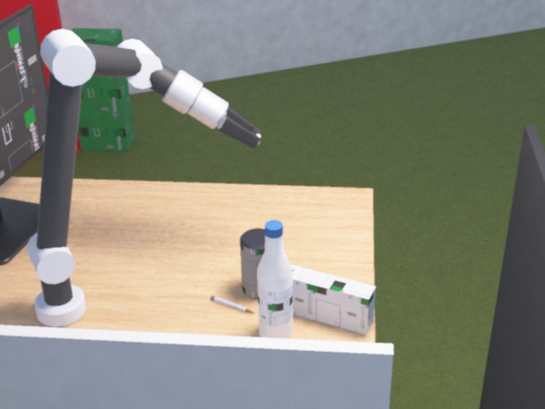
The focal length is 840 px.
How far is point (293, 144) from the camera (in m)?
3.928
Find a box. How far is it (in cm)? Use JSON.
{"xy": [333, 300], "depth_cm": 148.2}
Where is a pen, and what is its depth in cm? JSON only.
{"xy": [231, 304], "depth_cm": 155.6}
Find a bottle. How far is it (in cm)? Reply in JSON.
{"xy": [275, 286], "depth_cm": 140.8}
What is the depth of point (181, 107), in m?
1.528
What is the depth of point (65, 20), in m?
4.108
